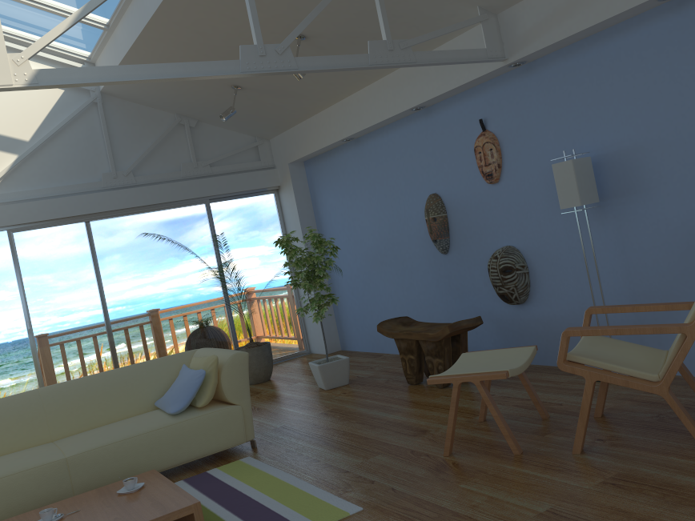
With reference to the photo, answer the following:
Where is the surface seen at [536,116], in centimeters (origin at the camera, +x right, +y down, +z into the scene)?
(134, -102, 499)

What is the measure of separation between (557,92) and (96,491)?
3.75 metres

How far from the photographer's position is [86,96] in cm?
735

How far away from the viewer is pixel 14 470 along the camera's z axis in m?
3.97

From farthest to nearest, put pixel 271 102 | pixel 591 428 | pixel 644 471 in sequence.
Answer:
pixel 271 102 > pixel 591 428 > pixel 644 471

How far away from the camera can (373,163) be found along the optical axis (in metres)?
6.87

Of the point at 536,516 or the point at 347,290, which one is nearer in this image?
the point at 536,516

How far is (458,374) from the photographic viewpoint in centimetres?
375

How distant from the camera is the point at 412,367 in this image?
559 centimetres

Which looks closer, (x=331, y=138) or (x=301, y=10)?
(x=301, y=10)

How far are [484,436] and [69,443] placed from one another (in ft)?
8.16

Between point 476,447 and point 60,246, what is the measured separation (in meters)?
4.96

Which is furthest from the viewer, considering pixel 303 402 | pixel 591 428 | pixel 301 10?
pixel 303 402

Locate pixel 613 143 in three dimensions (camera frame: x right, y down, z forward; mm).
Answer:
(1691, -743, 4487)

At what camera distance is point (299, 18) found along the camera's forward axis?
527 centimetres

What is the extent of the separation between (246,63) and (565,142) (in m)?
2.26

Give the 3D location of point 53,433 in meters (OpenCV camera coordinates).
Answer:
(-1.91, 1.12, 4.64)

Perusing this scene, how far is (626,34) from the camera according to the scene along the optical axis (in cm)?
426

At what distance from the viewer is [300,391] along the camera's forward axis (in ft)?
20.6

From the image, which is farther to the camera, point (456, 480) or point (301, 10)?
point (301, 10)

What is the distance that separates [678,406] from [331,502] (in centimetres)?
165

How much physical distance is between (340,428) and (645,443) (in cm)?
203

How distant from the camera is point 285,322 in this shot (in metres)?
8.30
